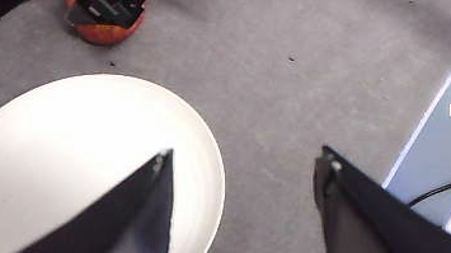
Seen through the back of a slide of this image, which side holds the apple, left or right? right
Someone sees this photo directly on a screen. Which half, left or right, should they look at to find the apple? left
